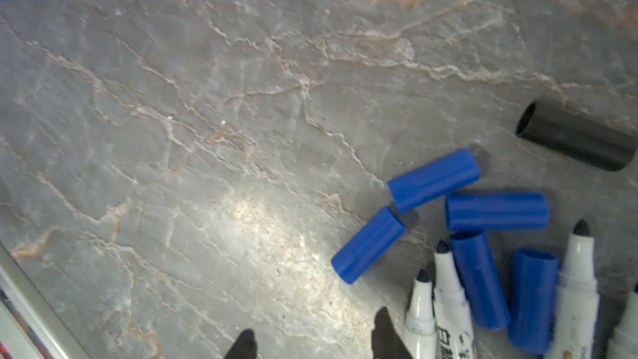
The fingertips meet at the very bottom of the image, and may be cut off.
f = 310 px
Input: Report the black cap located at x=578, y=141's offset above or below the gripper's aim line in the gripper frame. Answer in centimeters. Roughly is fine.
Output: 5 centimeters up
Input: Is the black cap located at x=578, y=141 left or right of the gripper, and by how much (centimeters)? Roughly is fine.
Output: 9 centimeters right
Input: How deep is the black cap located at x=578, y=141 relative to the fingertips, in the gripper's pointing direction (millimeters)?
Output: 39 millimeters
